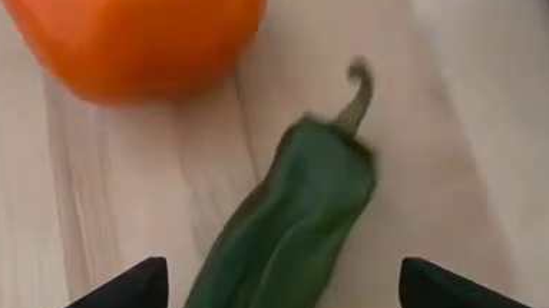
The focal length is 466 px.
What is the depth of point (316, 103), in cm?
16.2
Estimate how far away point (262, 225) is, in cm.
12.6
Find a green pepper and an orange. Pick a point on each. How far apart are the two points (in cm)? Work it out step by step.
Green pepper: pixel (264, 284), depth ≈ 12.3 cm
Orange: pixel (132, 12), depth ≈ 11.5 cm
Difference across the image ≈ 7.6 cm
Depth difference = 12.3 − 11.5 = 0.8 cm
Total distance = √(difference across the image² + depth difference²) = √(7.6² + 0.8²) = 7.6 cm
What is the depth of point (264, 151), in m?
0.161
